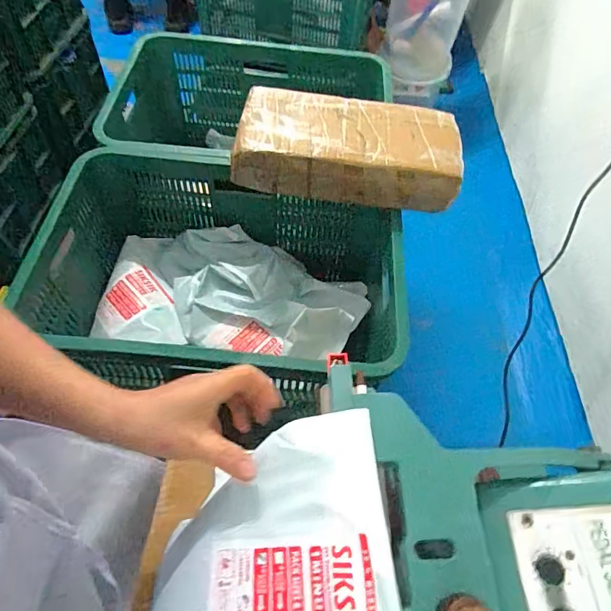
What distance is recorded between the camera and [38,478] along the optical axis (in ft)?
1.355

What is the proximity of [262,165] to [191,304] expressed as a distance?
0.272 metres

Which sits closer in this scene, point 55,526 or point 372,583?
point 372,583

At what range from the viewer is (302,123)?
0.658 meters

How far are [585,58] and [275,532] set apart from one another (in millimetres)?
1492

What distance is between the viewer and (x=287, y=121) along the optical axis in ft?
2.155

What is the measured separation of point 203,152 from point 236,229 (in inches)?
5.89

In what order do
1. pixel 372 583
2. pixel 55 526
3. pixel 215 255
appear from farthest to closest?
pixel 215 255 → pixel 55 526 → pixel 372 583

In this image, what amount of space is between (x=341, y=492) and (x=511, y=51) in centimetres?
183.9

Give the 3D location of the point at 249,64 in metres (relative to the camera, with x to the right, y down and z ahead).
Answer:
(-0.120, -0.516, 0.937)

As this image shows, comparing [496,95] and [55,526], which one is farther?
[496,95]

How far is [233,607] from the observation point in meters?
0.315

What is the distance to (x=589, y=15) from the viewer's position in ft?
4.135

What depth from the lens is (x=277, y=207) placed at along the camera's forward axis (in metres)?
0.804

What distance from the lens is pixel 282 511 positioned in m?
0.326

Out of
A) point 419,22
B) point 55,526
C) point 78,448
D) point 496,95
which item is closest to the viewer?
point 55,526

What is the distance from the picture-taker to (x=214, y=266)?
2.520 feet

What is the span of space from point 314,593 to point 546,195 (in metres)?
1.373

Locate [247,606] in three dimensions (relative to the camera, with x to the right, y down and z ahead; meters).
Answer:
(-0.041, 0.214, 0.311)

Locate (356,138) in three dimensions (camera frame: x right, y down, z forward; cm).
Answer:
(7.5, -24.7, 64.8)

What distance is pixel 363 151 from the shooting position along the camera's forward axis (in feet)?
2.084

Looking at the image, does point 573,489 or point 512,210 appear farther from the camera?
point 512,210

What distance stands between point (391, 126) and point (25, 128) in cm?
77.1
